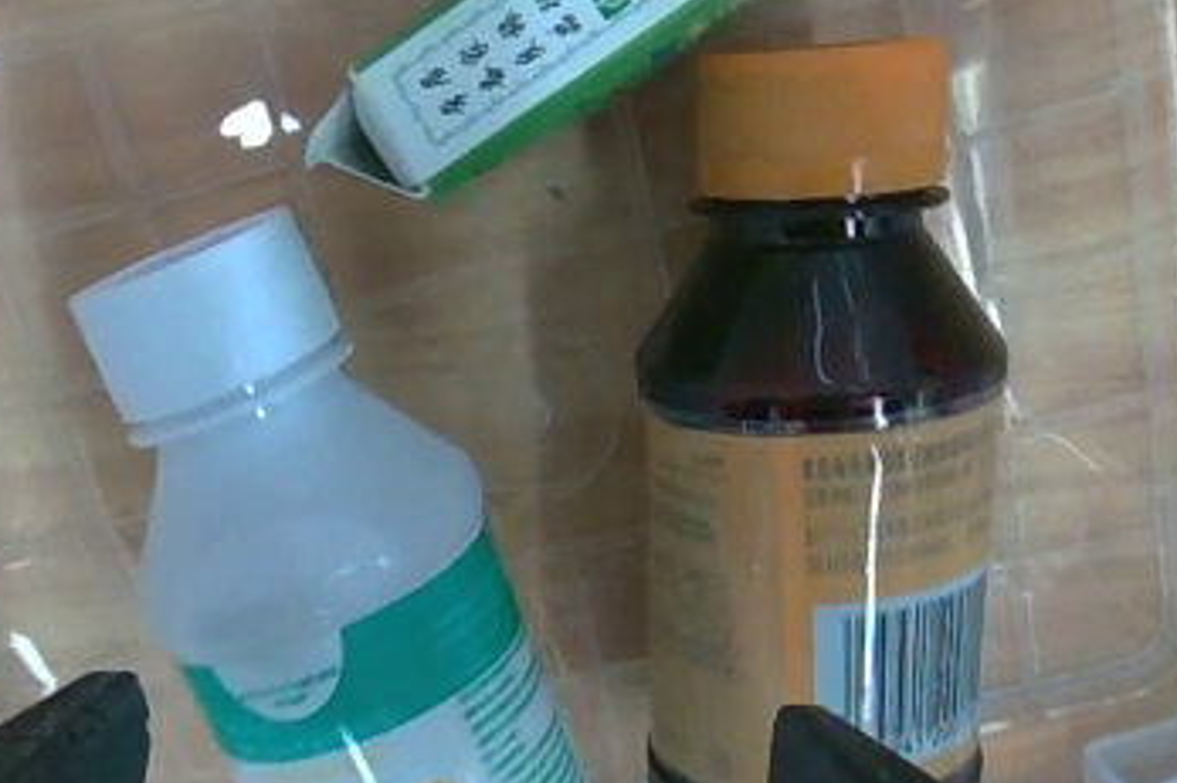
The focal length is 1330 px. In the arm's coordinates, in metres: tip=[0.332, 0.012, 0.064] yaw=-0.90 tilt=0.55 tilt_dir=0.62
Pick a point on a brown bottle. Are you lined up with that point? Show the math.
Brown bottle: pixel (819, 371)
Spot straight below the gripper: (450, 687)
Offset right in the image ≈ 0.041 m
Offset up in the image ≈ 0.039 m
Image right, in the arm's axes = (cos(yaw), sin(yaw)) = (cos(-0.90), sin(-0.90)) = (0.622, -0.783)
Image up, in the arm's axes = (-sin(yaw), cos(yaw)) = (0.783, 0.622)
Move = offset right × image right + offset up × image up = 0.041 × (0.622, -0.783) + 0.039 × (0.783, 0.622) = (0.056, -0.008) m
New position = tip + move = (0.332, 0.012) + (0.056, -0.008) = (0.388, 0.004) m
Distance to move = √(0.056² + (-0.008)²) = 0.057 m
Lined up (within 0.02 m)? 0.057 ≥ 0.02, so no
